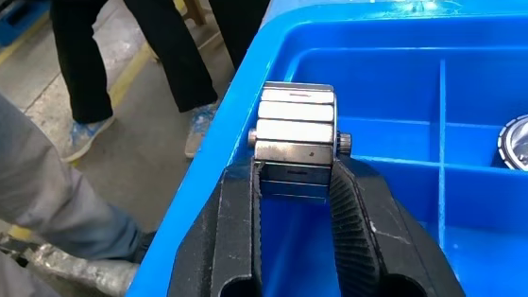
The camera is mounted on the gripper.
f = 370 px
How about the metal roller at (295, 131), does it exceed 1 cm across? Yes
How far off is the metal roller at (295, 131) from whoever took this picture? 9.9 cm
